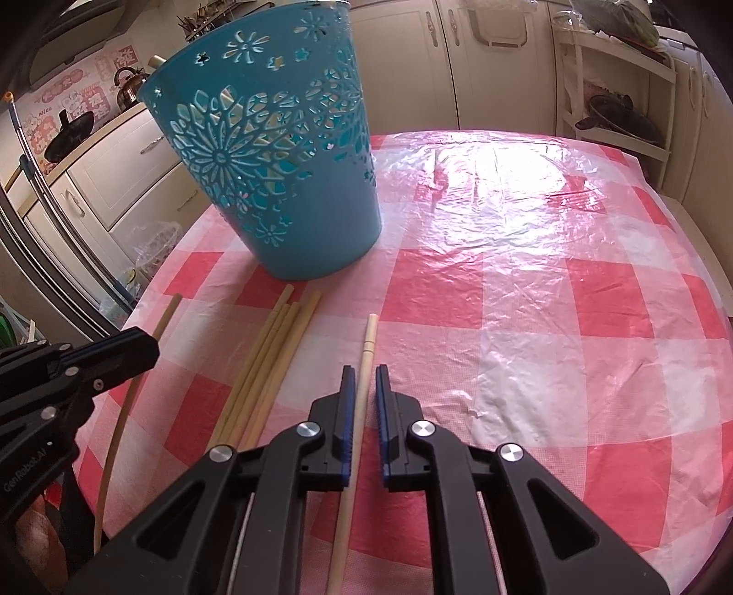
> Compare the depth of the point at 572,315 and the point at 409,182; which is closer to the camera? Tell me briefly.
The point at 572,315 is nearer the lens.
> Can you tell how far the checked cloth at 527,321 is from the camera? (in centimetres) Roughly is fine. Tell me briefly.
That's 13 cm.
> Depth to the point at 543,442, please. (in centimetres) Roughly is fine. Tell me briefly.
Approximately 9 cm.
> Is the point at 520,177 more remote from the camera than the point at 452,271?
yes
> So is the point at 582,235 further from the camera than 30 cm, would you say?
no
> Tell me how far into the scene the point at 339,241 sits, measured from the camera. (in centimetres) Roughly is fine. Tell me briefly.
That's 17 cm.
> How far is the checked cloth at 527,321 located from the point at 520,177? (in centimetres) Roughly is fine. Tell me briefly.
~15 cm
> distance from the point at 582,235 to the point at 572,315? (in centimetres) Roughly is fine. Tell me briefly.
Roughly 7 cm in a straight line.
